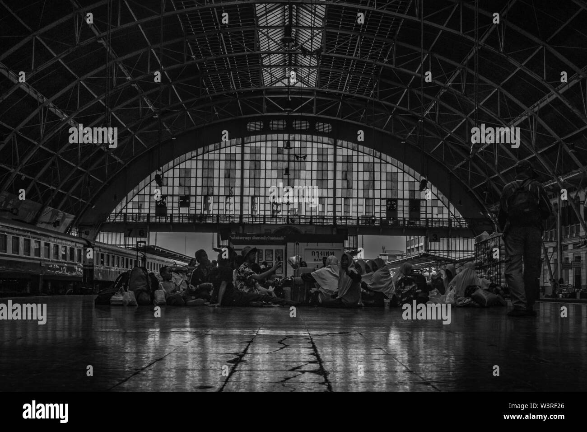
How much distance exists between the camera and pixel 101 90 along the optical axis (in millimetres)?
38031

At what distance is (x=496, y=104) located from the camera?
3872 cm

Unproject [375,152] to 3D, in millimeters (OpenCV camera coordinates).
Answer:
(6870, -5356, 54812)

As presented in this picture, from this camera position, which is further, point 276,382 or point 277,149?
point 277,149

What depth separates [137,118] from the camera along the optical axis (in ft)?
143

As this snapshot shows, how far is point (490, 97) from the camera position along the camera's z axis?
3856 centimetres

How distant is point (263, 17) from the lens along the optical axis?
35.0 m

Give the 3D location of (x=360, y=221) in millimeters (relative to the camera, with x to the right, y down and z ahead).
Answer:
(5564, 471, 54625)

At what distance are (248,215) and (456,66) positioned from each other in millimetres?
24619

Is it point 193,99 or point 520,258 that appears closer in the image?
point 520,258

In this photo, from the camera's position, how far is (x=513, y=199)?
9.72 meters

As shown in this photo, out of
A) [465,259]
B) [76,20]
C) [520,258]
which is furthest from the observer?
[465,259]

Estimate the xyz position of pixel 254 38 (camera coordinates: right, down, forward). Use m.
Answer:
(-2.20, -10.00, 36.81)

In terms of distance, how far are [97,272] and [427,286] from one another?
2170 centimetres

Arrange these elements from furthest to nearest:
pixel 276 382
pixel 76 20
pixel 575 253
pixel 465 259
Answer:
pixel 465 259 → pixel 575 253 → pixel 76 20 → pixel 276 382

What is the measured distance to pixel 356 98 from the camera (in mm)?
49344

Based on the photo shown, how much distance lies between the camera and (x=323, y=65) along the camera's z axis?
141ft

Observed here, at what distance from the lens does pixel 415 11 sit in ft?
99.0

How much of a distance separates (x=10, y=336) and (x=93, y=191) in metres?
47.6

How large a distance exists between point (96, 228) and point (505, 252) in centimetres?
4670

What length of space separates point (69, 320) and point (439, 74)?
33.4 m

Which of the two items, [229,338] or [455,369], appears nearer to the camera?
[455,369]

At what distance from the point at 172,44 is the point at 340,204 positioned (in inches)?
920
